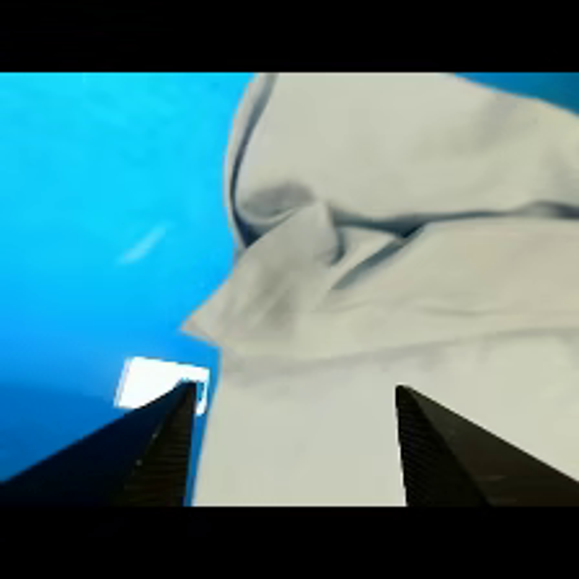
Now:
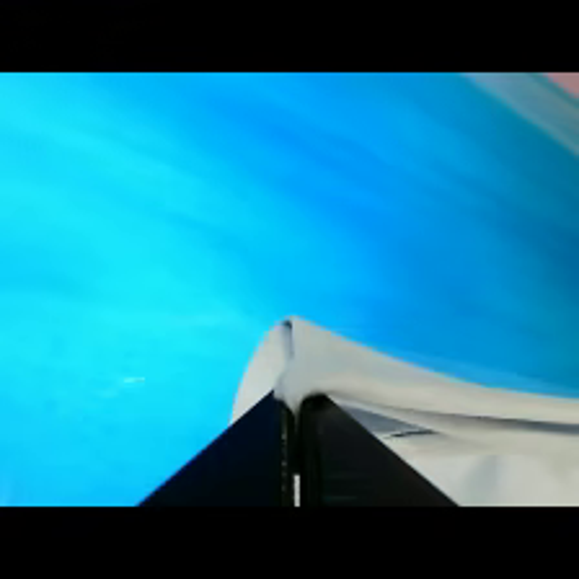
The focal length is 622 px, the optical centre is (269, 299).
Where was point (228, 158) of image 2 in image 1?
out of view
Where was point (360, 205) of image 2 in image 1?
out of view
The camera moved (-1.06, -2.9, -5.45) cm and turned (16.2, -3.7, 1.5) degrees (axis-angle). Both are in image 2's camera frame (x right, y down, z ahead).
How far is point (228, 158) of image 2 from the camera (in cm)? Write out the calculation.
Same point in image 1: out of view, so can't triangulate
Depth by eye ≈ 29.7 cm
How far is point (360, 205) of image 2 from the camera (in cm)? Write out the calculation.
Same point in image 1: out of view, so can't triangulate
Depth by eye ≈ 32.3 cm
